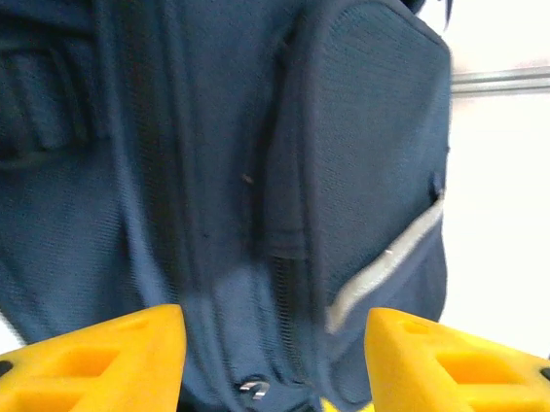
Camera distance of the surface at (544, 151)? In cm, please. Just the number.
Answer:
65.7
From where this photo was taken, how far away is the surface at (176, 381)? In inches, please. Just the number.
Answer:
3.5
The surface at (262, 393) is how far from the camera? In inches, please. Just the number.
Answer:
5.7
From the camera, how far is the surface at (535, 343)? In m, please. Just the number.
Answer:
0.582
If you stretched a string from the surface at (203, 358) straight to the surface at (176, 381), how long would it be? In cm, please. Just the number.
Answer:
3.7
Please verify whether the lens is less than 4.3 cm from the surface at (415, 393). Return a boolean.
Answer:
False
